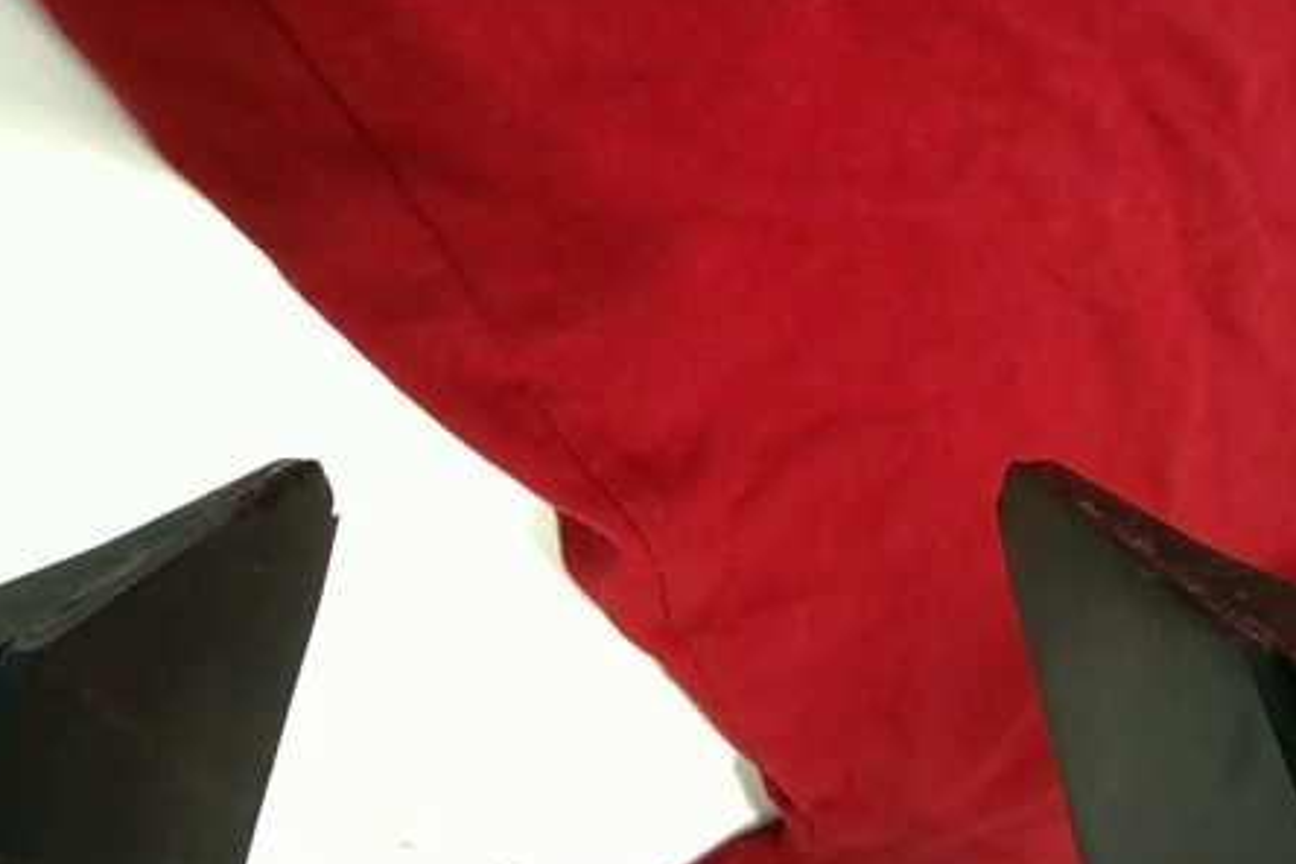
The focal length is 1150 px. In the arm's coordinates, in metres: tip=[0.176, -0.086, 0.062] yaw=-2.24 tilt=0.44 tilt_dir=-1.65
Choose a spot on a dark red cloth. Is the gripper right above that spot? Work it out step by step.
Dark red cloth: at (818, 83)
Going straight down, the gripper lands at: (555, 276)
Gap right in the image ≈ 0.047 m
Gap up in the image ≈ 0.027 m
Image right, in the arm's axes = (cos(yaw), sin(yaw)) = (cos(-2.24), sin(-2.24)) = (-0.620, -0.784)
Image up, in the arm's axes = (-sin(yaw), cos(yaw)) = (0.784, -0.620)
Move = gap right * image right + gap up * image up = 0.047 * (-0.620, -0.784) + 0.027 * (0.784, -0.620) = (-0.008, -0.054) m
Goal = tip + move = (0.176, -0.086) + (-0.008, -0.054) = (0.168, -0.140) m
Length of the move = sqrt((-0.008)^2 + (-0.054)^2) = 0.055 m
Lined up (within 0.02 m)? 0.055 >= 0.02, so no
